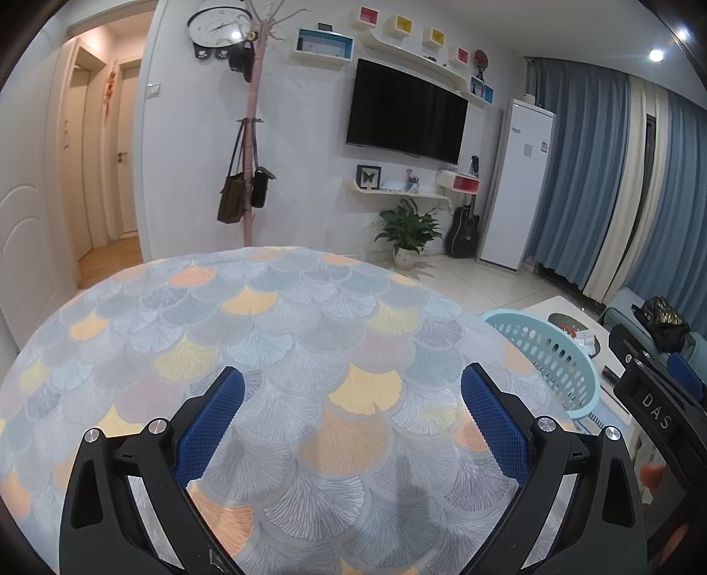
Query: What's the z-distance of pixel x=347, y=193 from the camera?
[A] 72 inches
[B] 49 inches
Result: A
Query: Give the depth of pixel x=398, y=378 relative to the camera.
[A] 8 inches
[B] 5 inches
Result: A
Query: Which of the round table located at x=265, y=319 and the coat rack located at x=254, y=91 is at the front, depth-wise?
[A] the coat rack
[B] the round table
Result: B
Query: Which sits in front relative to the camera, pixel x=499, y=117 or pixel x=359, y=165?
[A] pixel x=499, y=117
[B] pixel x=359, y=165
Result: B
Query: Please tell me the depth of pixel x=549, y=381 as seen from the camera.
[A] 10 inches
[B] 17 inches
Result: B
Query: Tell me how far into the scene pixel x=151, y=389 sits, measured from the camera.
[A] 6 inches
[B] 11 inches
Result: A
Query: Distance from pixel x=347, y=193 to the coat rack located at x=254, y=91?
[A] 67 inches
[B] 38 inches
[C] 204 inches
[D] 117 inches
Result: B
Query: How far is pixel x=185, y=328 from me, looking through this camera?
[A] 41 inches
[B] 19 inches
[C] 4 inches
[D] 9 inches
Result: D
